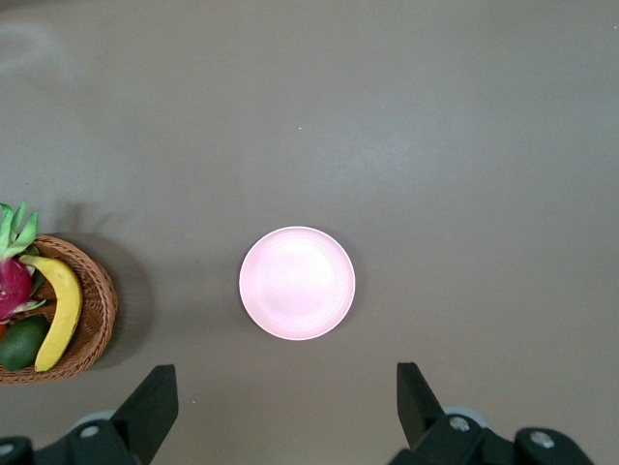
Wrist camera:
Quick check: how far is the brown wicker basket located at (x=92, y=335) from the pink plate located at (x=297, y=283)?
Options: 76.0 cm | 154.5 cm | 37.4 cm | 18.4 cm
37.4 cm

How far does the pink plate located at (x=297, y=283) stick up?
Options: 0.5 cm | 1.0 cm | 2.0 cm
2.0 cm

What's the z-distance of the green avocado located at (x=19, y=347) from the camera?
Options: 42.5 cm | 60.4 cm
60.4 cm

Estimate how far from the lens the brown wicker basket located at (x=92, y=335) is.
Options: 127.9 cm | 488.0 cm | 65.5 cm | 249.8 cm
65.5 cm

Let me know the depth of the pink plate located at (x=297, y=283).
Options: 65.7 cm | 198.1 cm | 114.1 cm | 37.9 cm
65.7 cm

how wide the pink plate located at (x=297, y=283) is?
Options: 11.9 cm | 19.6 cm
19.6 cm

